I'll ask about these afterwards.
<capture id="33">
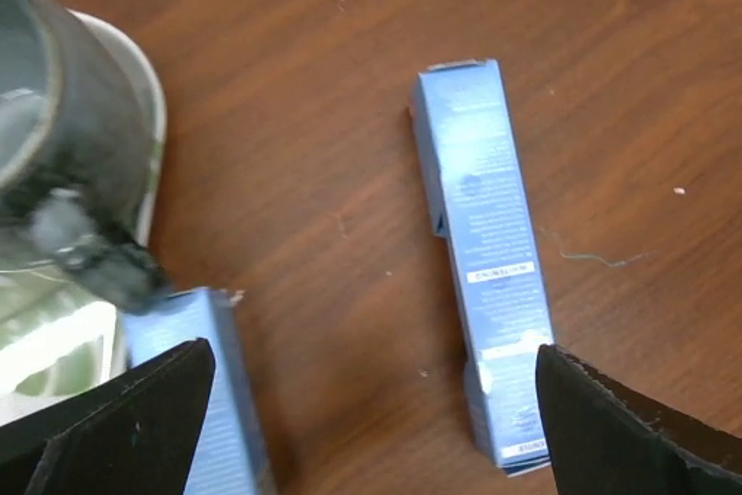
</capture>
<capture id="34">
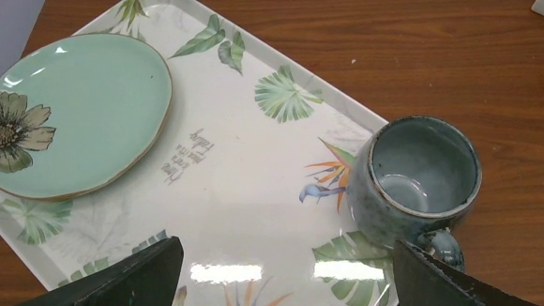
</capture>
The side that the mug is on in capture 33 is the left.
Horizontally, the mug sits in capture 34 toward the right.
